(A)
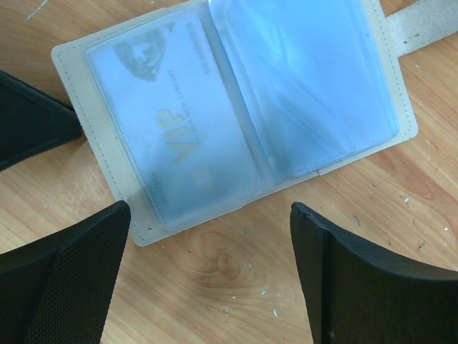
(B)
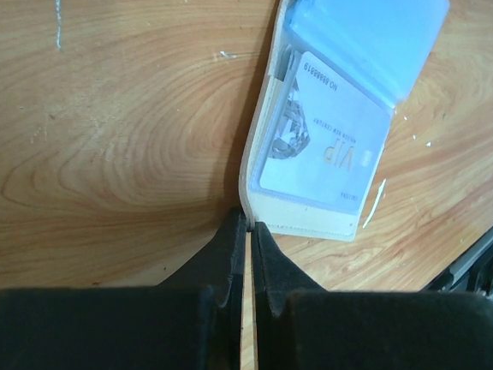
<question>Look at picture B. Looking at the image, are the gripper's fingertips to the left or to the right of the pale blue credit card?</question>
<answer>left</answer>
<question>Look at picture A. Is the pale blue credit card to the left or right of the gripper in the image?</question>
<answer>left</answer>
